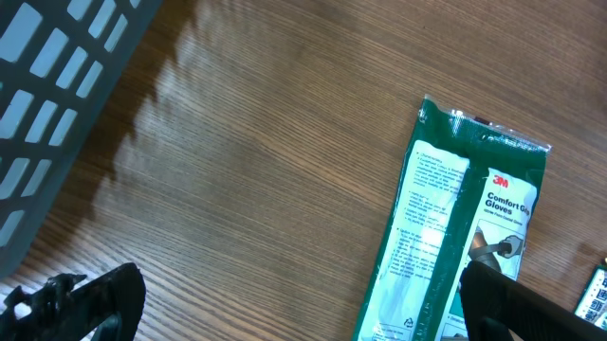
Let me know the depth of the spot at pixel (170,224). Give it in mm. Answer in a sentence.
The distance between the lens and the spot at pixel (170,224) is 253 mm.
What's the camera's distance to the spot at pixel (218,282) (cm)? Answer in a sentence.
The estimated depth of the spot at pixel (218,282) from the camera is 25.4 cm.
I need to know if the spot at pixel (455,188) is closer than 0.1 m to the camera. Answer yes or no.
no
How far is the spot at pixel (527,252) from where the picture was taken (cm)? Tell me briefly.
The spot at pixel (527,252) sits 28.6 cm from the camera.
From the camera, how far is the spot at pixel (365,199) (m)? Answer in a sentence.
Seen from the camera, the spot at pixel (365,199) lies at a depth of 0.272 m.
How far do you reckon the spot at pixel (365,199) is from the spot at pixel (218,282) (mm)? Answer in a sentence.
The actual distance between the spot at pixel (365,199) and the spot at pixel (218,282) is close to 143 mm.
